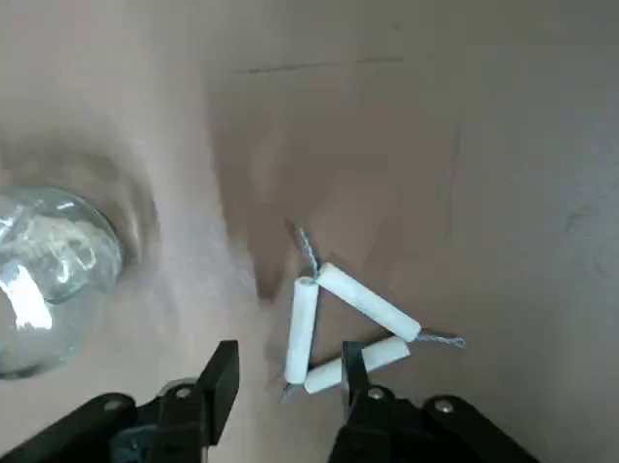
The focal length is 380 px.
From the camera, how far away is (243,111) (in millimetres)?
155

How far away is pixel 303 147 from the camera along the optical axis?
0.16m

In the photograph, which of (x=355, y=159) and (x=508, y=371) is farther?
(x=508, y=371)

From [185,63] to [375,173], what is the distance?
0.289 ft

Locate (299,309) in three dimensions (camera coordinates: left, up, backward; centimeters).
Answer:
(0.5, -3.7, -18.1)

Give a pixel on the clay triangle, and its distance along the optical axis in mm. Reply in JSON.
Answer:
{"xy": [339, 319], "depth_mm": 189}

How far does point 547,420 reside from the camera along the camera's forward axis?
205 millimetres

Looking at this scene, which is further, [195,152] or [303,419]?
[303,419]

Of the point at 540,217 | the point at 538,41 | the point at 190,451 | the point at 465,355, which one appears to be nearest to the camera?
the point at 190,451

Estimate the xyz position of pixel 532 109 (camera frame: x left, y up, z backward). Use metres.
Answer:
(-0.088, 0.048, -0.149)

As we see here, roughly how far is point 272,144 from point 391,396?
106mm

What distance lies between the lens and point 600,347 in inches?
7.34

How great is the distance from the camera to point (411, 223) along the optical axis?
16.9 centimetres

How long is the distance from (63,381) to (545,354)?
262 mm

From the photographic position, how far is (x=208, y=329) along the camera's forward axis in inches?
7.68

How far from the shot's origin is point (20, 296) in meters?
0.14

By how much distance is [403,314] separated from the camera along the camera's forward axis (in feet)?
0.60

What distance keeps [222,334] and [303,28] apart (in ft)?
0.48

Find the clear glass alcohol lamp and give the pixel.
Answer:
(46, 282)
